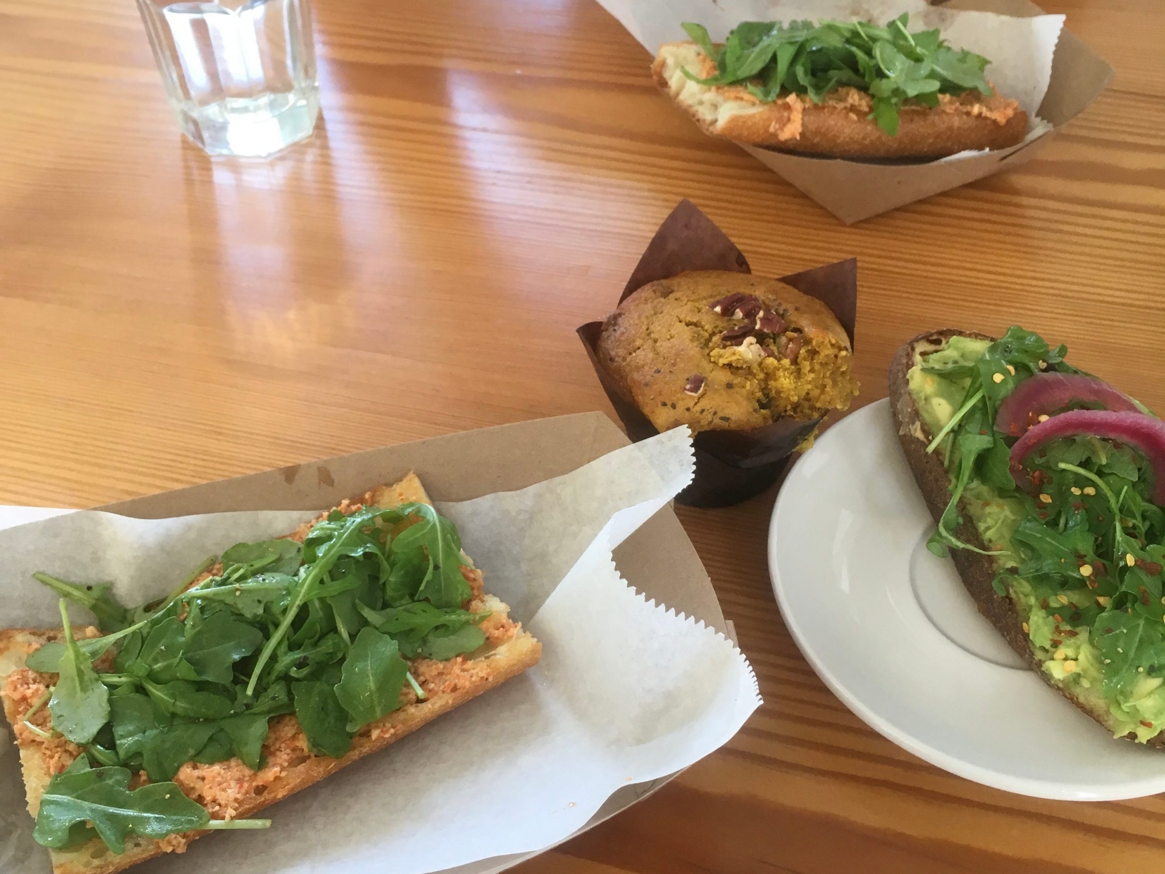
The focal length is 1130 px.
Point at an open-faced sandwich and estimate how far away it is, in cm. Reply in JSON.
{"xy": [840, 90], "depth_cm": 47.3}
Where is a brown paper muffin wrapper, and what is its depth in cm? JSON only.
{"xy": [725, 448], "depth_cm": 34.8}
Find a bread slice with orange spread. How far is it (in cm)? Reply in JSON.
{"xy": [837, 115], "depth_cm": 46.5}
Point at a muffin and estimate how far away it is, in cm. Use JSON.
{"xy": [727, 352], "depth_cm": 35.8}
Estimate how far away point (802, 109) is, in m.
0.465
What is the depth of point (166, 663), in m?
0.305
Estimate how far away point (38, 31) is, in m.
0.567
